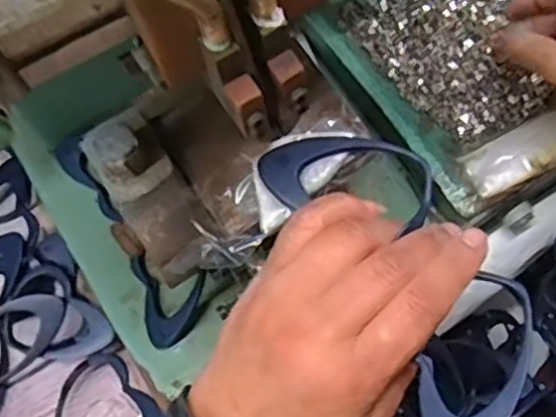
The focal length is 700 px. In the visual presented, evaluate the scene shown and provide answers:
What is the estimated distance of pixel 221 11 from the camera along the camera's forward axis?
0.222m

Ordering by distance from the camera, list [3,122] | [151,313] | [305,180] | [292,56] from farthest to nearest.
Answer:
[151,313] → [305,180] → [292,56] → [3,122]

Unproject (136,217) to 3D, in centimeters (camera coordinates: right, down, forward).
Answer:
(-6.0, 0.4, 31.1)

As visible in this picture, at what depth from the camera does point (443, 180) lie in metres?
0.424

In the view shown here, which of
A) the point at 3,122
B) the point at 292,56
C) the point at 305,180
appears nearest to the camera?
the point at 3,122

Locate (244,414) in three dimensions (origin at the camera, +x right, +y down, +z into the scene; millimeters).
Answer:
(-13, 81, 279)

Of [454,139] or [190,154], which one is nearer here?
[190,154]

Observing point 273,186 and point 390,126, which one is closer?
point 273,186

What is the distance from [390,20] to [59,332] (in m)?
0.295

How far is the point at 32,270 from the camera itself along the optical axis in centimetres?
47.8

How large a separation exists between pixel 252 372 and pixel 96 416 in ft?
0.764

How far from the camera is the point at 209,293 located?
0.441m

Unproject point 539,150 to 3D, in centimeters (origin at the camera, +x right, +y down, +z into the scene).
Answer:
(16.5, -3.7, 42.5)

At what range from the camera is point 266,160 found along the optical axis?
1.006 feet

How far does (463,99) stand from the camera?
45.4cm

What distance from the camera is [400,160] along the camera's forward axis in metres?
0.456

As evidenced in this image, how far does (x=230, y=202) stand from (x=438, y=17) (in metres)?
0.230

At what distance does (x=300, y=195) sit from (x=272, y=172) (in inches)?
0.62

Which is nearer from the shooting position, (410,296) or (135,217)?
(410,296)

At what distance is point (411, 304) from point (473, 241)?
0.039 metres

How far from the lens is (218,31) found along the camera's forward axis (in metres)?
0.227

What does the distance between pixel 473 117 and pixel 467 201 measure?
6.7cm

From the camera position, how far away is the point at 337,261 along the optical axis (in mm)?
268
